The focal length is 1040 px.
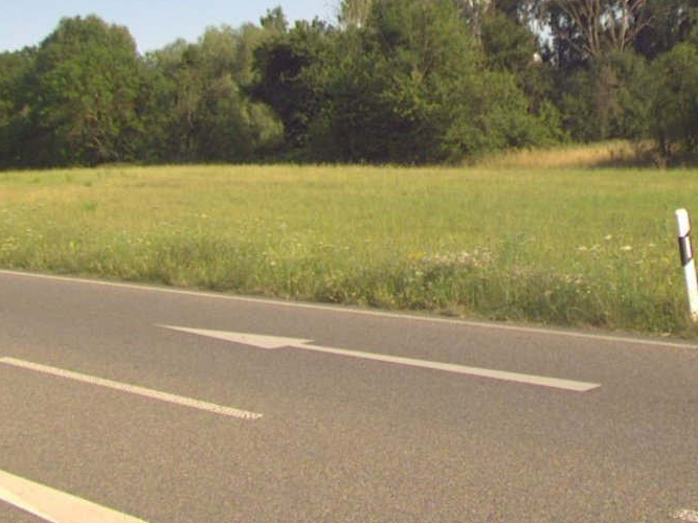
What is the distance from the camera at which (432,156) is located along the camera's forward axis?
65.3 meters

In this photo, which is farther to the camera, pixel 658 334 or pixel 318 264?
pixel 318 264

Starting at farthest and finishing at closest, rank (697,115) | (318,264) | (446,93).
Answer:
(446,93), (697,115), (318,264)

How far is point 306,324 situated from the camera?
10326 millimetres

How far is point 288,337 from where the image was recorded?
9439 millimetres

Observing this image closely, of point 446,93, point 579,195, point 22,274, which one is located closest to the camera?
point 22,274

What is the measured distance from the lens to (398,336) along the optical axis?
9245 mm

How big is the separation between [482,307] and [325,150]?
65666mm

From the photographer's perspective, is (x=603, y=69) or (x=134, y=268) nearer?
(x=134, y=268)

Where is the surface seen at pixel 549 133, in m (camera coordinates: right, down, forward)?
(13.54, -8.38, 69.04)

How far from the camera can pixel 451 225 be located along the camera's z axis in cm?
1950

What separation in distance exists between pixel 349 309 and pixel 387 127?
189 ft

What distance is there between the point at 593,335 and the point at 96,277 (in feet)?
28.5

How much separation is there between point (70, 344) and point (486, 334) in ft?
12.0

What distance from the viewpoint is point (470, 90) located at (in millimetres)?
60840

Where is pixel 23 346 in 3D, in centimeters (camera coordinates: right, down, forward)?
(-282, 70, 941)

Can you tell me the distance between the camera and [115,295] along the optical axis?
13.3m

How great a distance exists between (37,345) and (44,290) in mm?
4808

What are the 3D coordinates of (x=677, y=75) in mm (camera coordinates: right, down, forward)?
(15525, -8474, 47855)

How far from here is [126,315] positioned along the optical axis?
11.1m

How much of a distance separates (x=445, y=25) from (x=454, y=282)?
5842 cm

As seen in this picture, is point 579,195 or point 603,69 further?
point 603,69

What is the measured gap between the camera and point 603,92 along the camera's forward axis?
2989 inches
